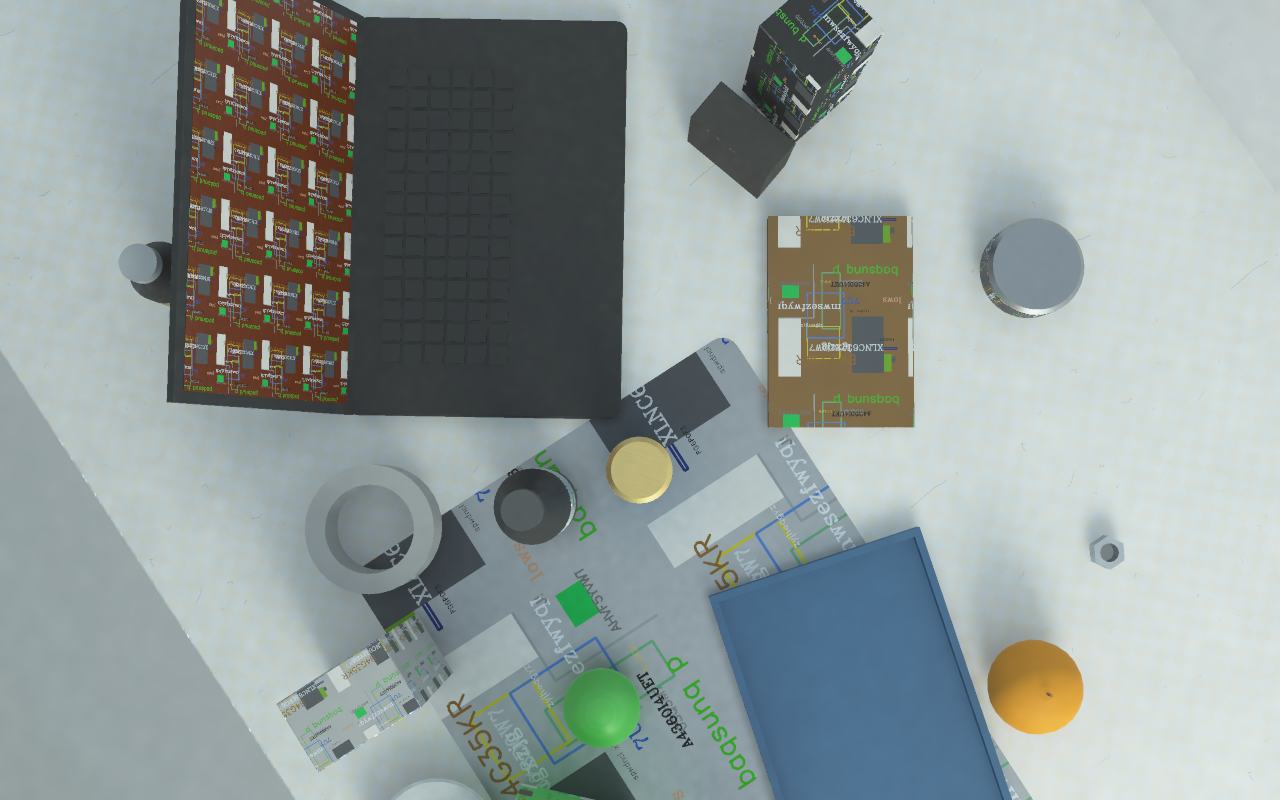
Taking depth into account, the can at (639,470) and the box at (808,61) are 0.34 m apart.
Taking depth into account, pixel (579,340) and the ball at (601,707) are 0.32 m apart.
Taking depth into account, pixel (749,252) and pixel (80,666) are 0.77 m apart.
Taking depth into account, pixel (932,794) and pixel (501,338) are 0.55 m apart.
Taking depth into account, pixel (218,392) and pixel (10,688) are 0.38 m apart.
